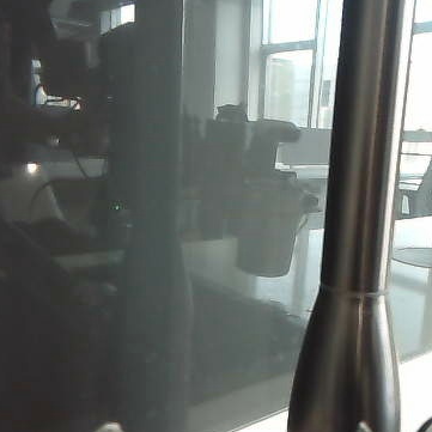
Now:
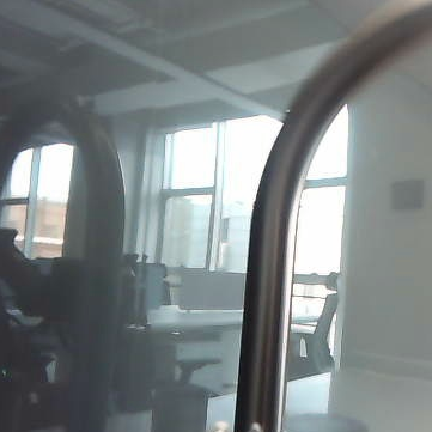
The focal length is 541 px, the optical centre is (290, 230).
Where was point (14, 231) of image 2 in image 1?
out of view
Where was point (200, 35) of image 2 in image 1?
out of view
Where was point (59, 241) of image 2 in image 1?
out of view
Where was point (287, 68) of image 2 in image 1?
out of view
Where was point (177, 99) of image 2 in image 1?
out of view
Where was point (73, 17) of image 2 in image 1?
out of view
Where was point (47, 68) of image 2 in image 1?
out of view
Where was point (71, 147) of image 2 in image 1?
out of view
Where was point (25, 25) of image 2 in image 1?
out of view
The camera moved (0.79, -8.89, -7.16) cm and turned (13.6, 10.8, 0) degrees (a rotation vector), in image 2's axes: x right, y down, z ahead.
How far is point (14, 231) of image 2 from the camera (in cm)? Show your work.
In image 1: out of view, so can't triangulate
Estimated depth ≈ 24.6 cm
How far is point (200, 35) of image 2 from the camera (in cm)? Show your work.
In image 1: out of view, so can't triangulate
Estimated depth ≈ 33.7 cm
